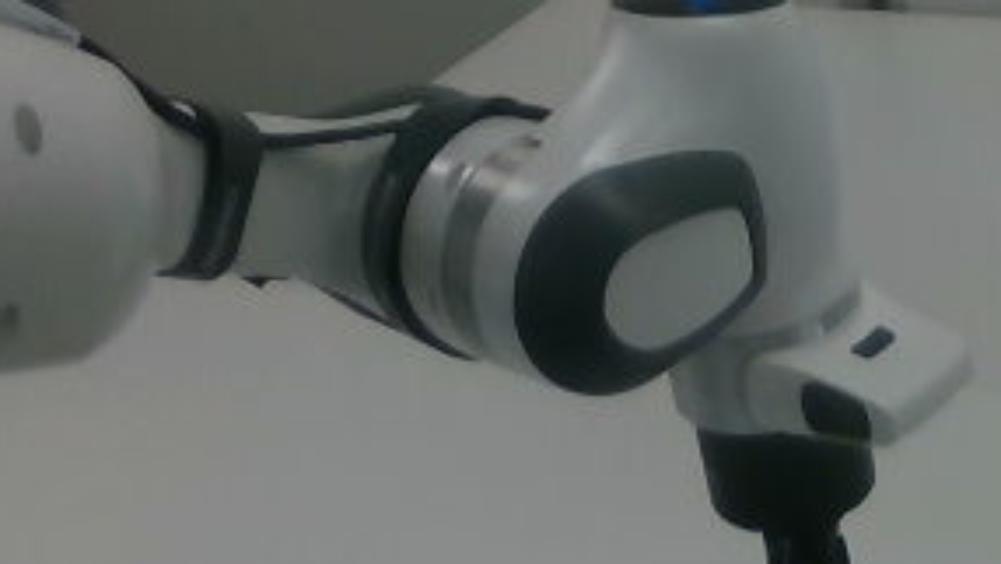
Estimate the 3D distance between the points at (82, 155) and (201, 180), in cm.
15.5
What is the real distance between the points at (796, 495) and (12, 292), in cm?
37.1
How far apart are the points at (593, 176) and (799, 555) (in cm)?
21.7
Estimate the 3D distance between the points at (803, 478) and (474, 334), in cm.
16.8
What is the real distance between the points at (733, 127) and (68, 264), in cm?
27.4
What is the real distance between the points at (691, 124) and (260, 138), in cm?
16.1
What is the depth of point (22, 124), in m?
0.606
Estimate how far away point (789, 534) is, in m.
0.912
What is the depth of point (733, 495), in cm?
91.2
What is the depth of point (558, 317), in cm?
77.0
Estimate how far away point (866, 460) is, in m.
0.921
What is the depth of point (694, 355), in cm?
86.9
